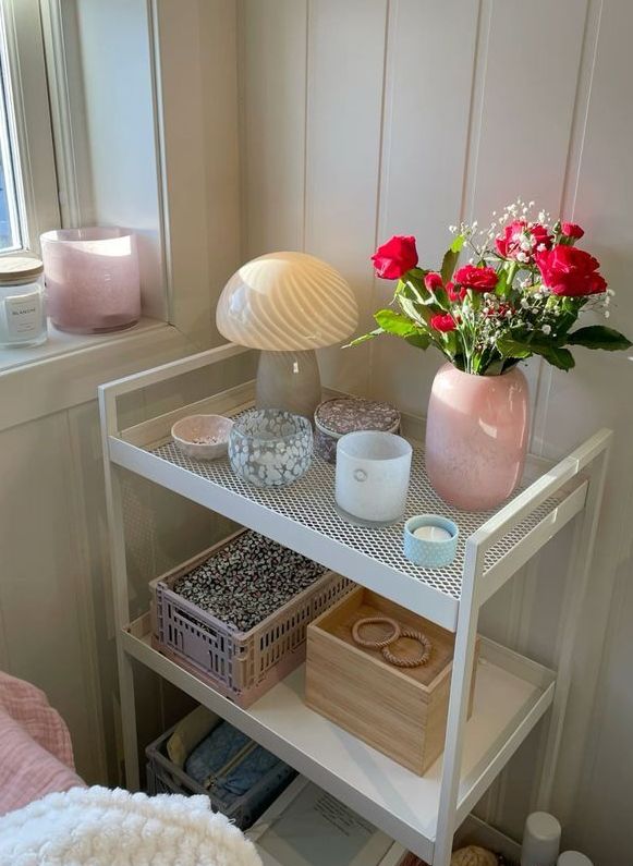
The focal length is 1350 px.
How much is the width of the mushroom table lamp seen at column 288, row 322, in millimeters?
184 mm.
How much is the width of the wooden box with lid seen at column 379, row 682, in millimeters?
189 mm.
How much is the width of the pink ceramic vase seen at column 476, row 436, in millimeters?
122 mm.
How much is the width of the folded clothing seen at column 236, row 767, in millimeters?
148 mm.
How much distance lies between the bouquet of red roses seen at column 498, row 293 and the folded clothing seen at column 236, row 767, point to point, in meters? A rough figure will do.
0.84 m.
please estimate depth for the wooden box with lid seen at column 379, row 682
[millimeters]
1716 mm.
